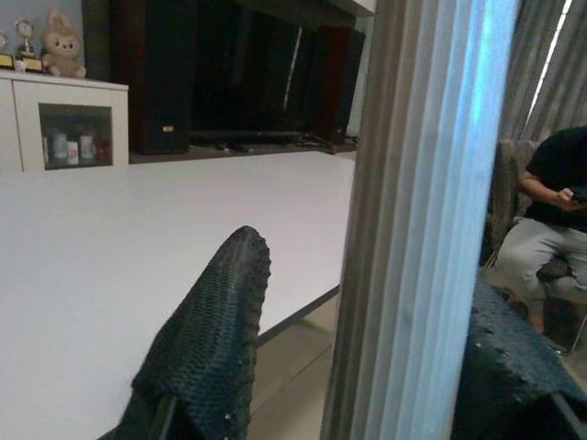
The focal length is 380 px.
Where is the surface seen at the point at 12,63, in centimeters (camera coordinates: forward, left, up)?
(122.0, 96.3, 52.6)

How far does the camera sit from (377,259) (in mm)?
63

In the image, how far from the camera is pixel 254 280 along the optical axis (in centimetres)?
7.8

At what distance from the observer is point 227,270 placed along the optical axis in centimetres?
7.5

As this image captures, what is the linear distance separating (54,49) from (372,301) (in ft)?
5.433

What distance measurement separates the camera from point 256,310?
7.4cm

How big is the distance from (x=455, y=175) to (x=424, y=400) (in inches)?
1.48

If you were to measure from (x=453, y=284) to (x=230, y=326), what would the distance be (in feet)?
0.125

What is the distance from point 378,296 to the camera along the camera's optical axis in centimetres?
6.2

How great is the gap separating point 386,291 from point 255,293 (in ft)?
0.091

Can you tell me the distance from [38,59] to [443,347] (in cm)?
167.8

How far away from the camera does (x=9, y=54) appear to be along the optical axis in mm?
1231

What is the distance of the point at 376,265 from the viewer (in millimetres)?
63

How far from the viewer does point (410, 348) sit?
60mm

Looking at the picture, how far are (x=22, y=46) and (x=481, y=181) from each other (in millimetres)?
1679

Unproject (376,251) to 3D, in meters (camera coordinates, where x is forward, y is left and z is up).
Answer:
(0.063, -0.013, -0.005)

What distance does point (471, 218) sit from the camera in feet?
0.201

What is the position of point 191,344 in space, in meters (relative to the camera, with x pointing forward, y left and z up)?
(0.060, 0.018, -0.020)
